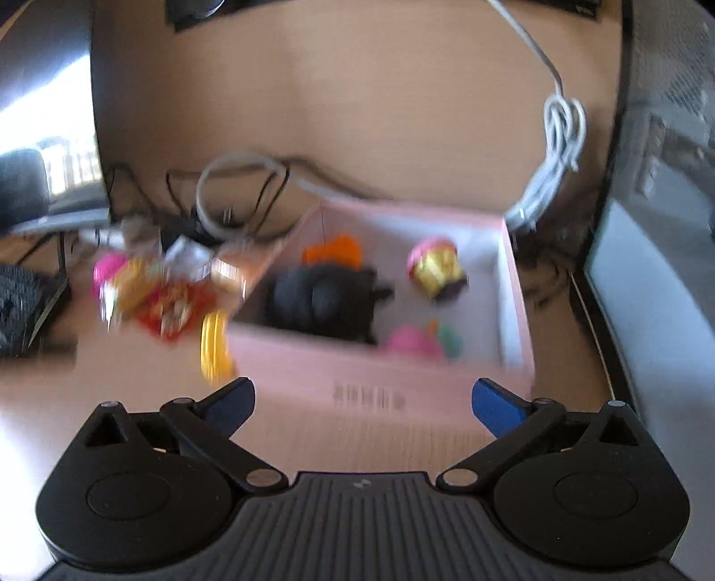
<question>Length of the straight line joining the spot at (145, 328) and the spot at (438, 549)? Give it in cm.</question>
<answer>34.1 centimetres.</answer>
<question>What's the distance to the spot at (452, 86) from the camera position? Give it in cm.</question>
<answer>27.3 centimetres.</answer>
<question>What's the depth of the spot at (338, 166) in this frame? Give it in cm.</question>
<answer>36.1 centimetres.</answer>
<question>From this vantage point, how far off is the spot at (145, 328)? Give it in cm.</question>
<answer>28.7 centimetres.</answer>
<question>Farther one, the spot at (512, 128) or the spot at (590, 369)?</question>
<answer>The spot at (512, 128).</answer>
